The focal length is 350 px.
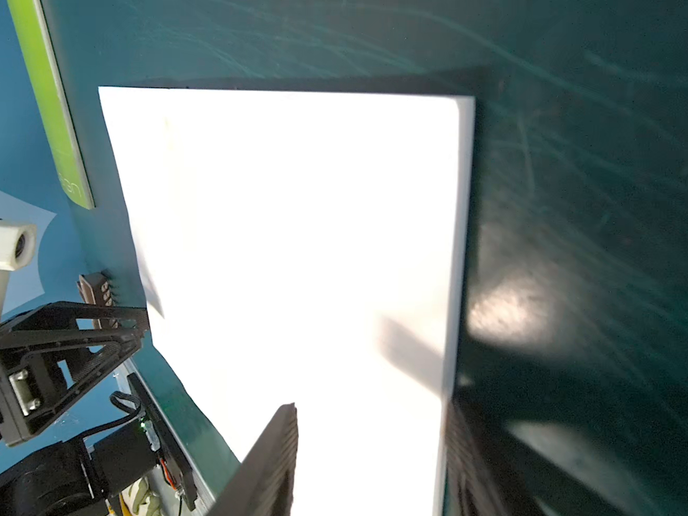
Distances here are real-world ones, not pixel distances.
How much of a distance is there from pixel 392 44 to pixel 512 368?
0.074 m

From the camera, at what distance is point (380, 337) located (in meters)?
0.107

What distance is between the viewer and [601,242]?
0.196 ft

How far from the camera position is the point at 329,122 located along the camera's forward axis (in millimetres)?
96

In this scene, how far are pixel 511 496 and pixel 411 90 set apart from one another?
0.078 m

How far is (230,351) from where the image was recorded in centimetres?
20.1

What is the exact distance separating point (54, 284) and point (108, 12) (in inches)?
21.95

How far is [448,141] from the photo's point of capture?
73 mm

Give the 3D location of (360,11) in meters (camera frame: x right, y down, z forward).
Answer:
(0.004, -0.054, 0.080)

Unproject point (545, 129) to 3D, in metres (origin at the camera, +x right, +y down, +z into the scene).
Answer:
(0.036, -0.022, 0.060)

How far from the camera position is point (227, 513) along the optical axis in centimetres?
6.8

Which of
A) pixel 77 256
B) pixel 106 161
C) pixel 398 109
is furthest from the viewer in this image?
pixel 77 256

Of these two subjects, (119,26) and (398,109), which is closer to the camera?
(398,109)

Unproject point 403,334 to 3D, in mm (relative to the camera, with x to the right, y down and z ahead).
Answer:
(17, 20, 99)

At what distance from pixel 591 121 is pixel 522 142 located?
11 millimetres

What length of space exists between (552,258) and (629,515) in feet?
0.167

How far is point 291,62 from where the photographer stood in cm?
10.1

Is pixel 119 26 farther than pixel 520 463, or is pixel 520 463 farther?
pixel 119 26

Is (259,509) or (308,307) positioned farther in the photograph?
(308,307)

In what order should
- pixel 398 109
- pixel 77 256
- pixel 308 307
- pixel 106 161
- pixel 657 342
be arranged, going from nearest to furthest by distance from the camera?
pixel 657 342, pixel 398 109, pixel 308 307, pixel 106 161, pixel 77 256

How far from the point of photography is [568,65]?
2.17 inches

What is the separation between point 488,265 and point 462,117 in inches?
1.18

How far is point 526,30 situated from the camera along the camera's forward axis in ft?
0.190
